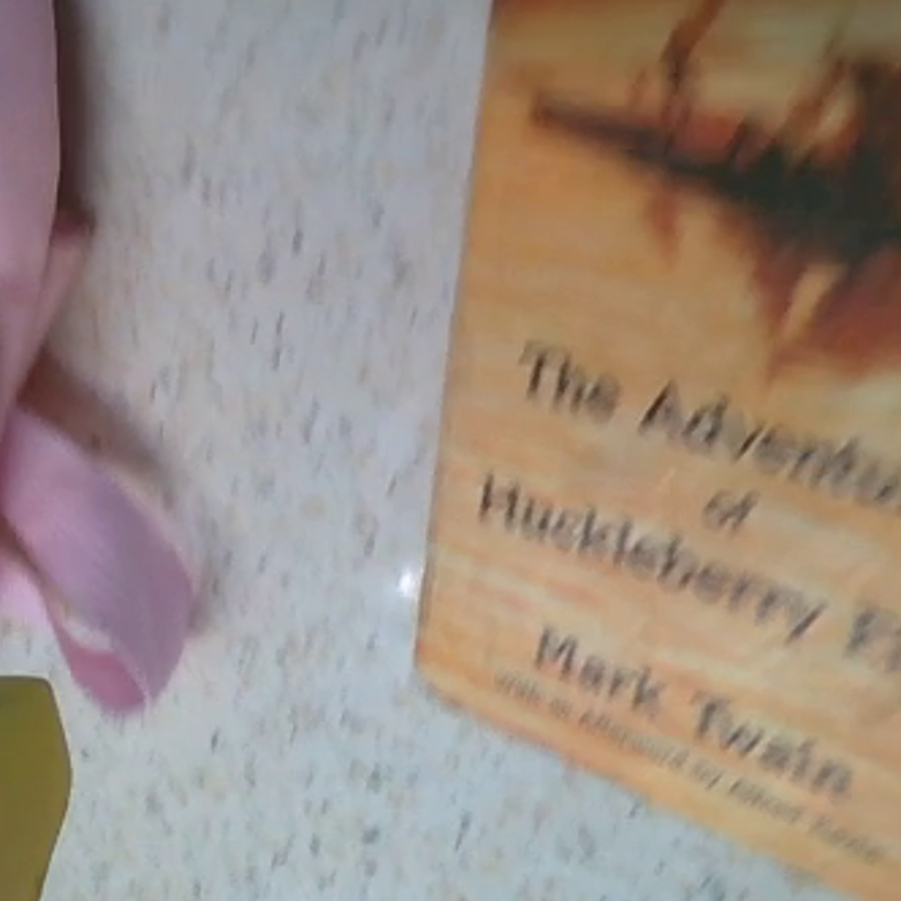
(1) Of the left or right border of the picture, which does the flat book sit nearer to?
Solution: Right
(2) As a diptych made by cutting this image in two, which panel shows the flat book, left or right?
Solution: Right
